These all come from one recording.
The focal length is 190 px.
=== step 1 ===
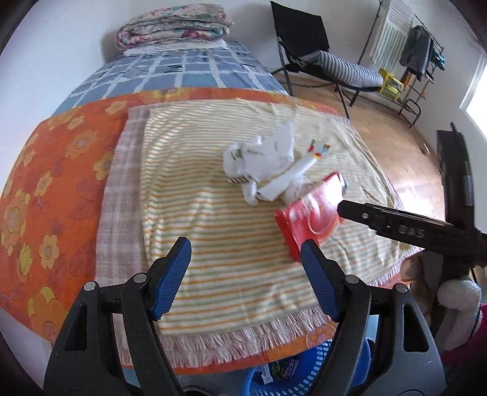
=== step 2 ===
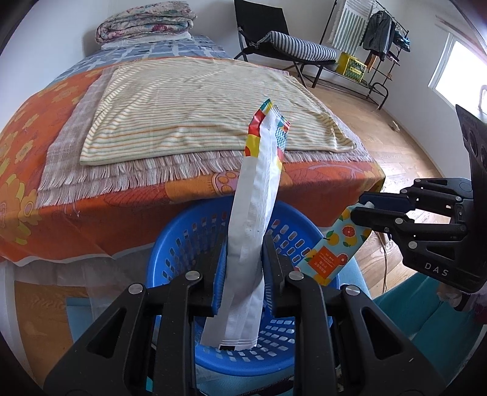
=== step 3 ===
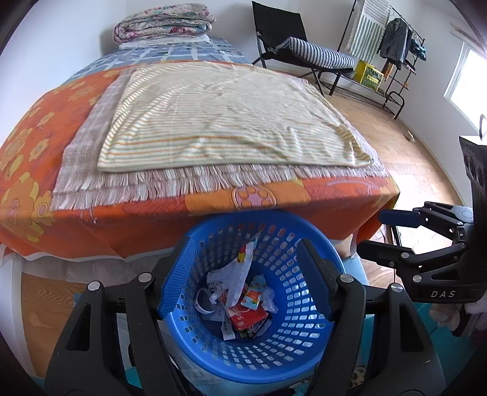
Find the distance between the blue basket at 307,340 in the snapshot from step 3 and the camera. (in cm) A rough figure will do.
20 cm.
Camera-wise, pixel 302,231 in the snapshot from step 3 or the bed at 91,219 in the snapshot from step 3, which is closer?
The bed at 91,219 in the snapshot from step 3.
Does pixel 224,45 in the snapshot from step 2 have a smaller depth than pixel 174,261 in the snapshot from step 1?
No.
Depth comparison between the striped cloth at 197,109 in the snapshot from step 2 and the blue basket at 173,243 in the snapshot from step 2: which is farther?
The striped cloth.
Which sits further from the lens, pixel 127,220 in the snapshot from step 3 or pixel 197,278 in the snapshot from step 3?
Pixel 197,278 in the snapshot from step 3.
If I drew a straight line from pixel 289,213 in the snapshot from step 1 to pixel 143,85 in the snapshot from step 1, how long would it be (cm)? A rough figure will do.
67 cm.
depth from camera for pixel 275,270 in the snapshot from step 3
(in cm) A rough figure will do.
40 cm.
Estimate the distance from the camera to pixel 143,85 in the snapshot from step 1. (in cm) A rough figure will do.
53 cm.
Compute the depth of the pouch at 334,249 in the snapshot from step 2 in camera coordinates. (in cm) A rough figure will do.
15 cm.
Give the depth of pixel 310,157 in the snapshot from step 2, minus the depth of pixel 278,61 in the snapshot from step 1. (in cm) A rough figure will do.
-117 cm.
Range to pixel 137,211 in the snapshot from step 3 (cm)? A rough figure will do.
18 cm.
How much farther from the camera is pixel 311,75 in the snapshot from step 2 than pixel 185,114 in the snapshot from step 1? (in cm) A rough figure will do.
147 cm.
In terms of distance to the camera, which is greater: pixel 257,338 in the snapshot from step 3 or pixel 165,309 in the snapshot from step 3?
Pixel 257,338 in the snapshot from step 3.
